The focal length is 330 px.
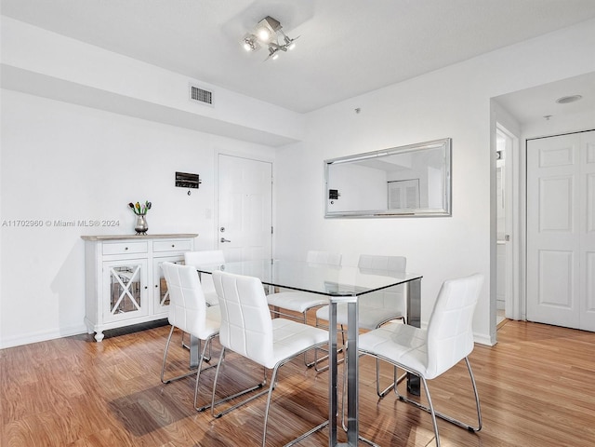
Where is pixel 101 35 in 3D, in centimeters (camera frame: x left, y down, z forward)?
(161, -154, 276)

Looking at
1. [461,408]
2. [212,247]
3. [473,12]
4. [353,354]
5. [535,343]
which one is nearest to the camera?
[353,354]

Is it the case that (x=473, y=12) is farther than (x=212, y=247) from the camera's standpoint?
No

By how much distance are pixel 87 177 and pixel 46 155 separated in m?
0.39

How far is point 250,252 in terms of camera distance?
485cm

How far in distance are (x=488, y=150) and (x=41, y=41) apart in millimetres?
3879

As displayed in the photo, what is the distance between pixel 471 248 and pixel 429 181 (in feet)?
2.57

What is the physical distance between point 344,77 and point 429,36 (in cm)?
100

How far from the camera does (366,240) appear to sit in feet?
13.1

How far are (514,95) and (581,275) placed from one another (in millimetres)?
1986

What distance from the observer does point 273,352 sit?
1707 millimetres

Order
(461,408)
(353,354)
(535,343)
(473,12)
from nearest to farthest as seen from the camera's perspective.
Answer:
(353,354), (461,408), (473,12), (535,343)

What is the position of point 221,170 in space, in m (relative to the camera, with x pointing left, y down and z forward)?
(1.02, -0.71, 4.52)

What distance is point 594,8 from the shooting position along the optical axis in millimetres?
2418

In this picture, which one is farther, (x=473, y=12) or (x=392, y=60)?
(x=392, y=60)

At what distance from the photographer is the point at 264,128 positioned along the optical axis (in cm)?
427

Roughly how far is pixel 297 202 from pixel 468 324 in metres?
3.35

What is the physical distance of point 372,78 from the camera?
3609 millimetres

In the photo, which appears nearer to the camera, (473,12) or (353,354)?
(353,354)

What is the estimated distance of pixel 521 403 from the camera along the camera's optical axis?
207cm

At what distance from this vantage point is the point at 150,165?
386cm

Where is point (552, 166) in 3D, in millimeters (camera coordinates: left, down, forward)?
(-2766, -620, 3631)

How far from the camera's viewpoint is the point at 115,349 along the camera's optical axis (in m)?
2.98
